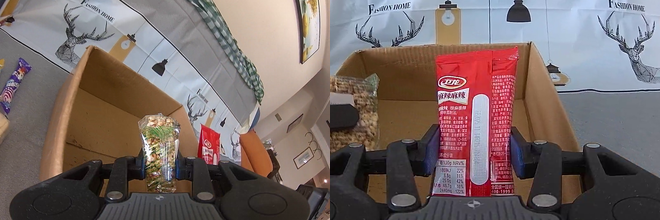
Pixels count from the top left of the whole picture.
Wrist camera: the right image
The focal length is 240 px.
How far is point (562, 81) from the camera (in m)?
0.476
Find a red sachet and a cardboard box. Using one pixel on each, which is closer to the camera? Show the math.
Red sachet: at (477, 116), depth ≈ 12.9 cm
Cardboard box: at (544, 90), depth ≈ 27.4 cm
Compare the depths: 12.9 < 27.4
Answer: red sachet
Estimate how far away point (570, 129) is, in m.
0.191
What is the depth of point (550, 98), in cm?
24.9
